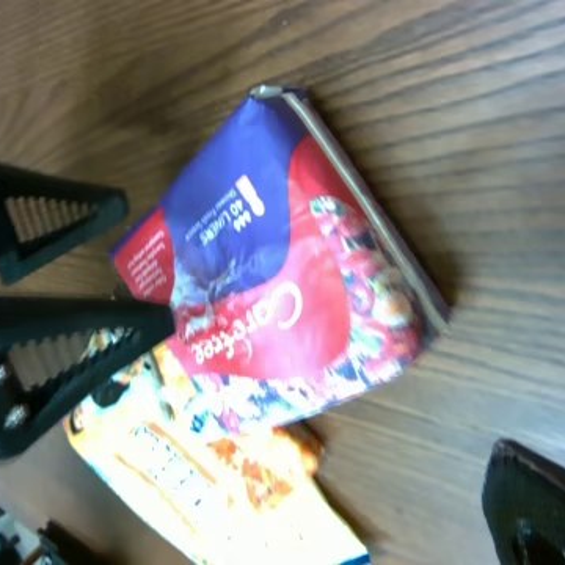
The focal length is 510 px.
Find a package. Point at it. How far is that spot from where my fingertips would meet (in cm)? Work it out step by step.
Where the fingertips would meet: at (234, 467), depth ≈ 9.5 cm
Package: at (266, 248), depth ≈ 20.0 cm
Forward = object depth − fingertip depth = 20.0 − 9.5 = 10.5 cm
Right of the fingertips ≈ 1.2 cm
Down from the fingertips ≈ -4.7 cm
Total distance = √(forward² + right² + down²) = √(10.5² + 1.2² + (-4.7)²) = 11.6 cm
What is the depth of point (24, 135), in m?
0.39
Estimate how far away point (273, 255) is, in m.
0.20
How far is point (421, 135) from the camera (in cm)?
20.5
